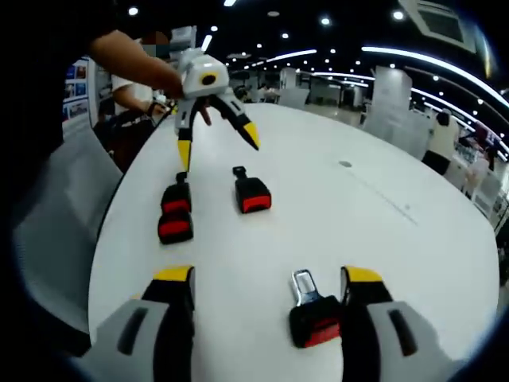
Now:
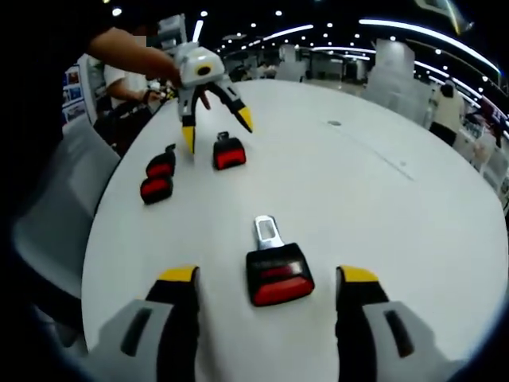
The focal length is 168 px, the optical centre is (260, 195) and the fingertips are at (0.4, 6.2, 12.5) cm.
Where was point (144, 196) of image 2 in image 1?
[162, 236]
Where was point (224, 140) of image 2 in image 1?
[244, 178]
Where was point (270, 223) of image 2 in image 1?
[307, 277]
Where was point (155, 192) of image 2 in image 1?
[175, 234]
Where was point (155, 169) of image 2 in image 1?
[172, 204]
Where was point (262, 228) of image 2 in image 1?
[300, 281]
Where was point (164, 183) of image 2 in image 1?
[185, 225]
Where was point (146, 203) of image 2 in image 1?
[163, 242]
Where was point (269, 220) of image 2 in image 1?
[305, 274]
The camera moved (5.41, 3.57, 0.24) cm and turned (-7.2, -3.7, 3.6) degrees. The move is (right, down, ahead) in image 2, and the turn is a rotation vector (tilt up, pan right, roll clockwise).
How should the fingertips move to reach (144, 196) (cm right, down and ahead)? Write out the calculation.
Match in image 1: (162, 236)
Lens distortion: too large to triangulate
Depth ≈ 20.4 cm
Right of the camera ≈ -17.0 cm
Down from the camera ≈ 0.2 cm
From the fingertips = (right, down, depth) − fingertips = (-17.0, 0.2, 20.4) − (0.4, 6.2, 12.5) = (-17.4, -6.0, 7.9) cm
Would the fingertips close on that exact spot? no
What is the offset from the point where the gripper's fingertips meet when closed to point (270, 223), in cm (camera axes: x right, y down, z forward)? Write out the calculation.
Match in image 1: (307, 277)
Lens distortion: too large to triangulate
Depth ≈ 17.6 cm
Right of the camera = (x − centre x) × depth / focal length = (270 − 260) × 17.6 / 168 = 1.0 cm
Down from the camera = (y − centre y) × depth / focal length = (223 − 195) × 17.6 / 168 = 2.9 cm
From the fingertips = (right, down, depth) − fingertips = (1.0, 2.9, 17.6) − (0.4, 6.2, 12.5) = (0.6, -3.3, 5.1) cm
Would the fingertips close on that exact spot? no
